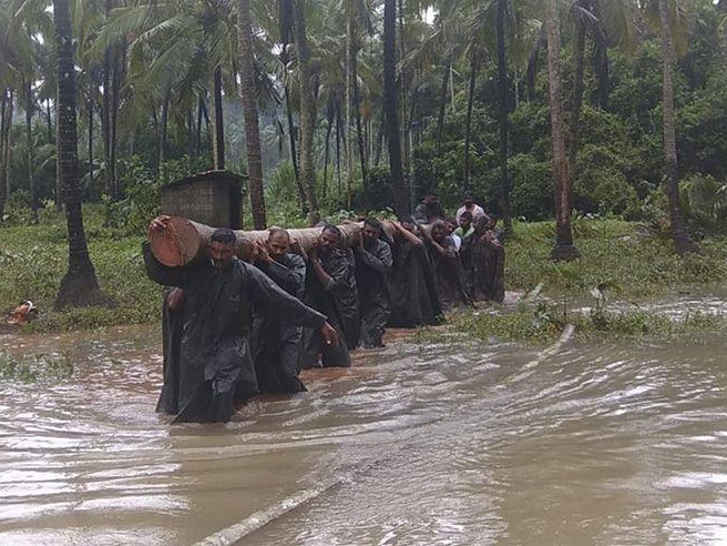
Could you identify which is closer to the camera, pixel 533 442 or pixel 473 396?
pixel 533 442

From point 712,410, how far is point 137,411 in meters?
4.03

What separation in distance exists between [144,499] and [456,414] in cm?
263

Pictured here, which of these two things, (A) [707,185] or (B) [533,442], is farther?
(A) [707,185]

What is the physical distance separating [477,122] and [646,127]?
19.2 ft

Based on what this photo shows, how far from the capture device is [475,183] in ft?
102

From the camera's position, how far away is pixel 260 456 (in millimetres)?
5352

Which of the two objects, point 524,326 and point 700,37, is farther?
point 700,37

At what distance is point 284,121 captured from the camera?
73.2 metres

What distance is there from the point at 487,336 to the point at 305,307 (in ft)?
12.8

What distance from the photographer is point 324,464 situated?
518cm

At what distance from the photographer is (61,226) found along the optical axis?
27439 millimetres

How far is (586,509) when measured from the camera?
4226mm

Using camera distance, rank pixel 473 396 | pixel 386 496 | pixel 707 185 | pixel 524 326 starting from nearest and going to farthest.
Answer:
pixel 386 496
pixel 473 396
pixel 524 326
pixel 707 185

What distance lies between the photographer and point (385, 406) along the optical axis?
6879 mm

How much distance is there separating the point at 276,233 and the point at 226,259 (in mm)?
1433

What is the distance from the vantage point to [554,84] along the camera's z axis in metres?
18.5

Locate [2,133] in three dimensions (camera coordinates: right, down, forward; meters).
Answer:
(-13.59, -5.24, 34.84)

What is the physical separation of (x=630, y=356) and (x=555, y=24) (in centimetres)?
1113

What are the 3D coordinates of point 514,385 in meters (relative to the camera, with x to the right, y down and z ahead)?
(1.21, 0.90, 7.51)

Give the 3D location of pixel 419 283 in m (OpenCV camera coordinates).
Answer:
(0.69, 0.13, 11.63)

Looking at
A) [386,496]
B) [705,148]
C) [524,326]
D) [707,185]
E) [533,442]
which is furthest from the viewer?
[705,148]

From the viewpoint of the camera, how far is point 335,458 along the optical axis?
5298mm
